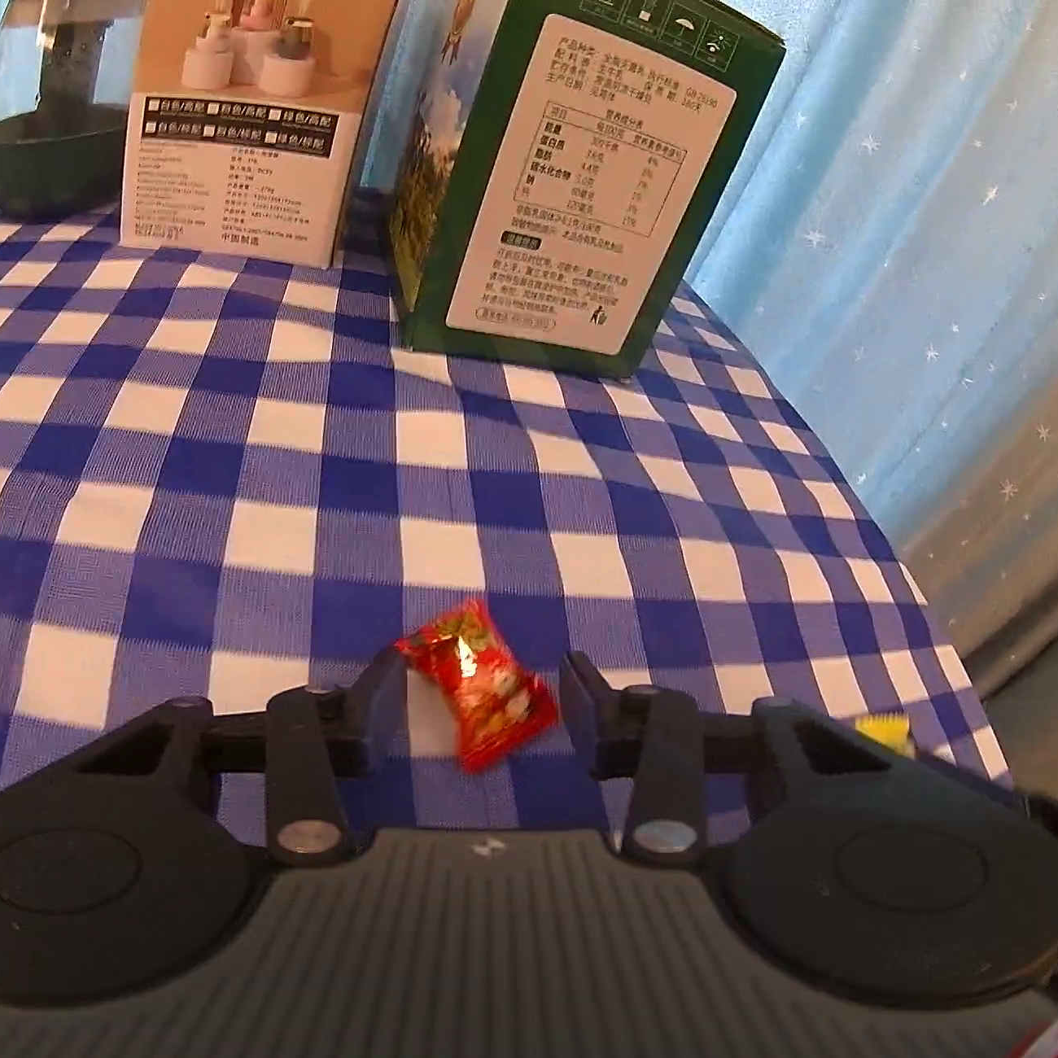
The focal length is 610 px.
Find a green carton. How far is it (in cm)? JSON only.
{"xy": [570, 180], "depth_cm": 23.0}
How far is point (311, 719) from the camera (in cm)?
8.8
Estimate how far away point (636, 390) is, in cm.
32.2
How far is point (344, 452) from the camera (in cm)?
22.0
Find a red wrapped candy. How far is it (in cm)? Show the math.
Pixel: (478, 686)
Edges: (442, 613), (517, 749)
Span in pixels = √((517 - 442)² + (749 - 613)²) = 155 px
Real span ≈ 4.5 cm
Depth = focal length · real span / span in pixels = 610 · 4.5 / 155 = 17.7 cm
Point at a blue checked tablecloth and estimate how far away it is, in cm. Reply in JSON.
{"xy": [260, 489], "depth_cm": 19.7}
